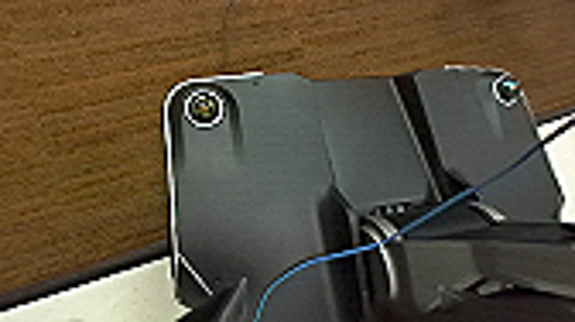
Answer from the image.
How far is pixel (278, 169) from where the picture was taken?
(A) 448 millimeters
(B) 786 millimeters

(A)

How distant is pixel (148, 39) from pixel (443, 186)?
(A) 345 millimeters
(B) 688 millimeters

(B)

What's the distance to pixel (443, 186) from the camera position?
(A) 901 millimeters
(B) 511 millimeters
(C) 1590 millimeters

(B)

